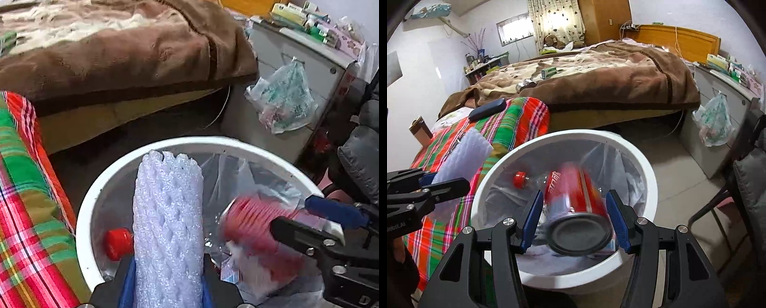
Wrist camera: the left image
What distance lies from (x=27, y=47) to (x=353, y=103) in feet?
2.973

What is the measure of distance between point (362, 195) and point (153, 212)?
58.0 centimetres

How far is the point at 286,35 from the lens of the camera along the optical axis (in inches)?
31.13

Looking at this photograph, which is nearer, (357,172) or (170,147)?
(170,147)

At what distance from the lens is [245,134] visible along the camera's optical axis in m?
1.110

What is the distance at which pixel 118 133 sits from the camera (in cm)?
96.8

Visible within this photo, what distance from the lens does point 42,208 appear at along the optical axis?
7.54 inches

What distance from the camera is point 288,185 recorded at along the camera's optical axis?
0.274 meters

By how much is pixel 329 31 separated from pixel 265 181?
90.7 cm

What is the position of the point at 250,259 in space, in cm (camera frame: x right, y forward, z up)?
(6.2, 23.5, -10.3)

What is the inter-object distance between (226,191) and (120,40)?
1.769 feet

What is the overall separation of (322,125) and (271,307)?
865 millimetres

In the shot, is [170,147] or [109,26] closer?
[170,147]

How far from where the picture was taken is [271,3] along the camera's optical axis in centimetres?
107.8

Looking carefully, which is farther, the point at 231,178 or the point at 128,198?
the point at 231,178

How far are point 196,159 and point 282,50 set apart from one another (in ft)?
2.446

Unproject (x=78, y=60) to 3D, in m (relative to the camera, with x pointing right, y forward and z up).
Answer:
(-0.257, 0.546, 0.233)

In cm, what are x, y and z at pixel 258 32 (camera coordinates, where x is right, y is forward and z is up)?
(26.3, 86.6, 46.3)

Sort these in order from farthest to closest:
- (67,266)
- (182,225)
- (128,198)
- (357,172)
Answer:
(357,172) > (128,198) > (67,266) > (182,225)

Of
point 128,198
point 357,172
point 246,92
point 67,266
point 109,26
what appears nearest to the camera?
point 67,266

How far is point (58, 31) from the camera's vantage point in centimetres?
74.2

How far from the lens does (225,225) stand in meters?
0.200

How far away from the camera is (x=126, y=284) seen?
0.085m
